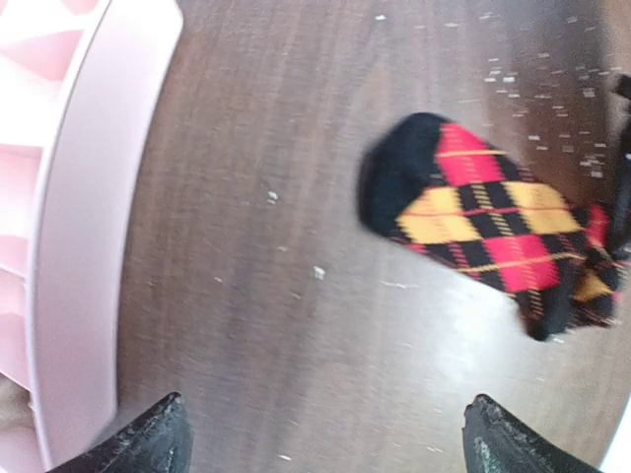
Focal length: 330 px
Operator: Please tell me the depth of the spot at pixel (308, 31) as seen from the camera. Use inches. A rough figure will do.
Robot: roughly 7 in
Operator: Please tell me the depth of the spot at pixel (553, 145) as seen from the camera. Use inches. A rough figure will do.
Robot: roughly 7 in
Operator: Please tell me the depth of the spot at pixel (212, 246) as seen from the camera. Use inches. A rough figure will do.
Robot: roughly 7 in
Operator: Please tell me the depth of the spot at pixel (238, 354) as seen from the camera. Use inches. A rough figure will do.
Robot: roughly 7 in
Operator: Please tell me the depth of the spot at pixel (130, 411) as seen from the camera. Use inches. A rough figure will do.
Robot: roughly 7 in
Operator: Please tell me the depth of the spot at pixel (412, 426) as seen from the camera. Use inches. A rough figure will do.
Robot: roughly 7 in
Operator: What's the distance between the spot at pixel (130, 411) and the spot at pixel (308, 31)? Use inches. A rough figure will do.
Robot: roughly 11 in
